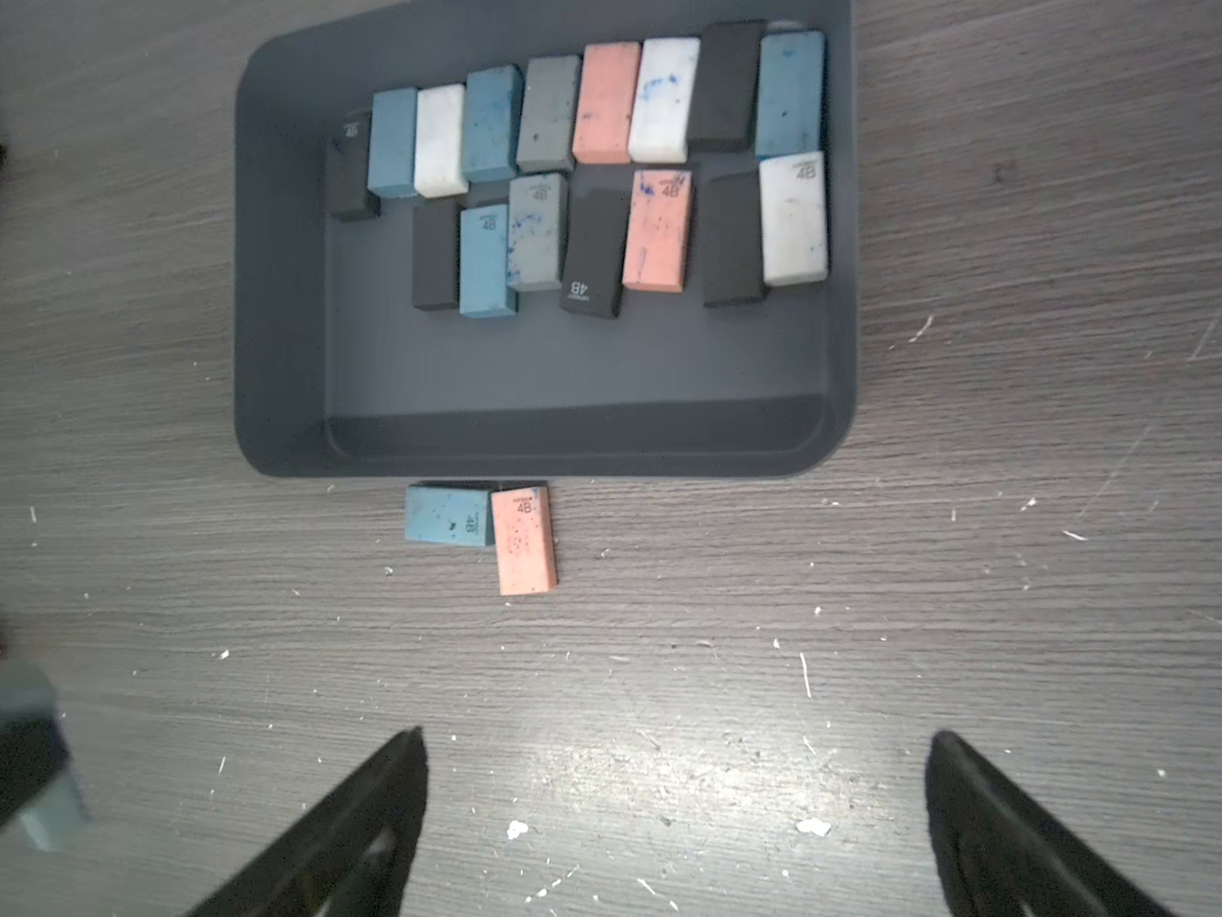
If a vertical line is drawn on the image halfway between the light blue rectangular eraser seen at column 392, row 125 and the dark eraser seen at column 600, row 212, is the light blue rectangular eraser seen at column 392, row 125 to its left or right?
left
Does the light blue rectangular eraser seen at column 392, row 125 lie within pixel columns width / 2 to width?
no
